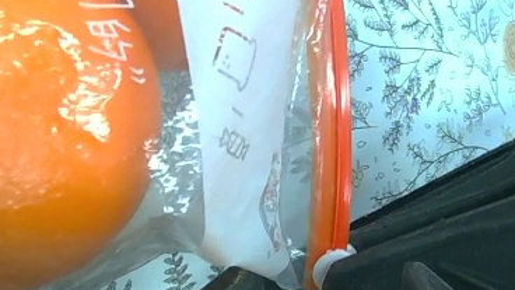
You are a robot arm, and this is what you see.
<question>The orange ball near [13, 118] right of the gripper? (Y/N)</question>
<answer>N</answer>
